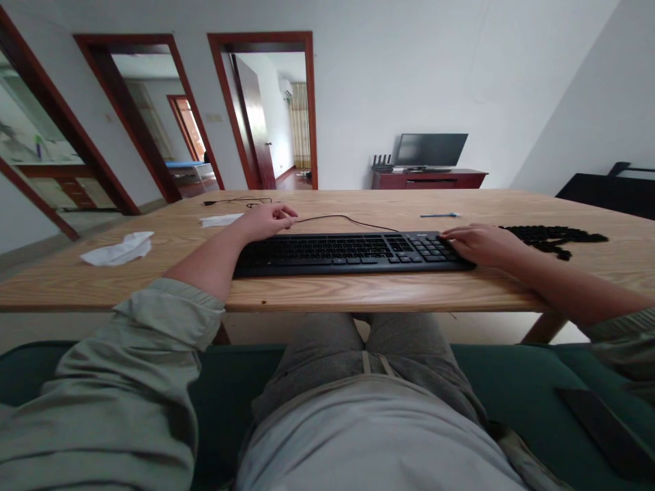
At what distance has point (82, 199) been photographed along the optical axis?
2.534 metres

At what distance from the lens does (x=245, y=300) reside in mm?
294

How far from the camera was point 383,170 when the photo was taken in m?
2.313

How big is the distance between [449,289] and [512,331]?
1.023 metres

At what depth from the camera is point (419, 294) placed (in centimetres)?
30.0

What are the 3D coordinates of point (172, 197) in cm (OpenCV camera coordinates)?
(-224.4, -90.9, 301.9)

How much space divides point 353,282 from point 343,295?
0.036m

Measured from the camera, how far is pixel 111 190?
2.186m

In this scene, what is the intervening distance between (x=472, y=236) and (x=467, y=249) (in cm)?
2.8

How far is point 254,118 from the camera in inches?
97.07

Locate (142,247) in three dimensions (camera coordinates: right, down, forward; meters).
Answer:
(-0.374, 0.006, 0.422)

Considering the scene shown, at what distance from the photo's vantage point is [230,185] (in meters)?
2.741

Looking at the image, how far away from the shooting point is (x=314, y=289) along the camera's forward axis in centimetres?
31.2

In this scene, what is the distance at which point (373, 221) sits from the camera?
550 mm

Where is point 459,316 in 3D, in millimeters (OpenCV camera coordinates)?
(672, 476, 1082)

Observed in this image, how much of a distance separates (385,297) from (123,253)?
488 millimetres

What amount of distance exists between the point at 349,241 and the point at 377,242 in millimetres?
55

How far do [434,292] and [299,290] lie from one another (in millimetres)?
195
